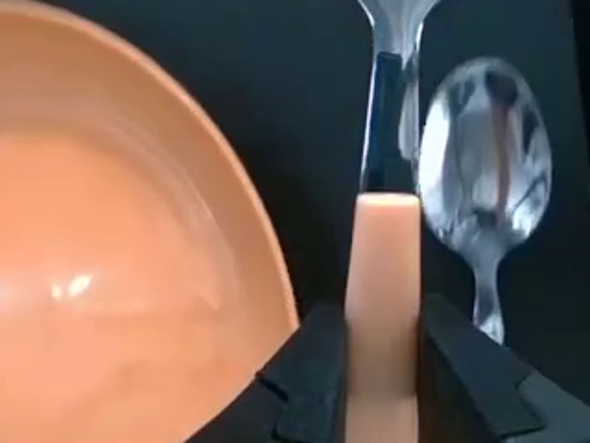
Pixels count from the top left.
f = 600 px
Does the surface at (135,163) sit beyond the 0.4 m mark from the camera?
Nope
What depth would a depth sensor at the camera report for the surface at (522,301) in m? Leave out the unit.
0.203
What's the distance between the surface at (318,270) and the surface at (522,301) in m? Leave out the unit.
0.073
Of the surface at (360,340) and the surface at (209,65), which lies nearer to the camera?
surface at (360,340)
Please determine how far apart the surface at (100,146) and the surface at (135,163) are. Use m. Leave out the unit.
0.016
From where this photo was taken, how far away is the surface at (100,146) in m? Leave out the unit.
0.235
